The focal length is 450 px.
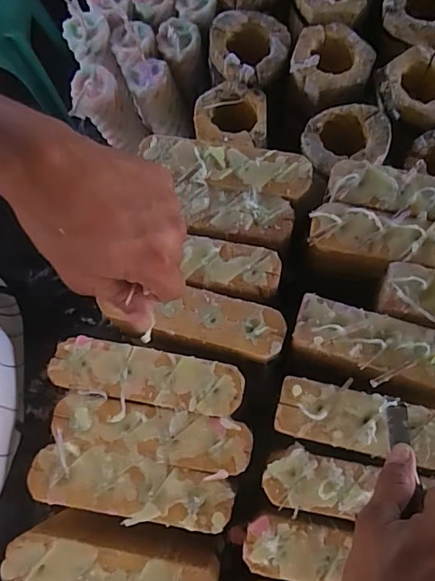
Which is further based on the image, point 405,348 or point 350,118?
point 350,118

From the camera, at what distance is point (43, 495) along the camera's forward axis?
370 millimetres

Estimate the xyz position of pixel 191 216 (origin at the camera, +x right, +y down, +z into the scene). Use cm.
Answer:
(-2.3, -6.7, 43.3)

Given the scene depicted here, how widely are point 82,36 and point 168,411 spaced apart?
47.8 cm

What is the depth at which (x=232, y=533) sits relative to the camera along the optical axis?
1.287ft

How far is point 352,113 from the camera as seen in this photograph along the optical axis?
0.501m

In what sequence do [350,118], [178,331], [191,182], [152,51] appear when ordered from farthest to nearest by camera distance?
[152,51] → [350,118] → [191,182] → [178,331]

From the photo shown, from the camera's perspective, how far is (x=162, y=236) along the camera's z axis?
29.2 cm

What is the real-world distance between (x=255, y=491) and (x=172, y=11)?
0.579 m

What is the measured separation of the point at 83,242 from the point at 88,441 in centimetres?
18.5

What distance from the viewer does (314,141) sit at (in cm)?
49.7

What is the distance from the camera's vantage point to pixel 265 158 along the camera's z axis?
1.438ft

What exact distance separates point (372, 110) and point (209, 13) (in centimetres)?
24.4

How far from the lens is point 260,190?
43.2 cm

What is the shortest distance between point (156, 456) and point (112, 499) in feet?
0.152

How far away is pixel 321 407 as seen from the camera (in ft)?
1.199

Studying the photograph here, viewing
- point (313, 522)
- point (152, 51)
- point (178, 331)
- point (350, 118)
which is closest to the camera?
point (313, 522)

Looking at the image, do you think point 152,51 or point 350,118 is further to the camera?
point 152,51

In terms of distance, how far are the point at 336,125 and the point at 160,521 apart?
1.426 feet

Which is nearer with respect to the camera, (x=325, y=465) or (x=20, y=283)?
(x=325, y=465)

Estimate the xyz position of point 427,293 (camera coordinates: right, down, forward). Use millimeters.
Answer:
(184, 3, 382)

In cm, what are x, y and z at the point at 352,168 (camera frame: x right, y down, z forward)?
(12.6, -11.3, 42.1)

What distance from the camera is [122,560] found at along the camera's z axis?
35.0 centimetres
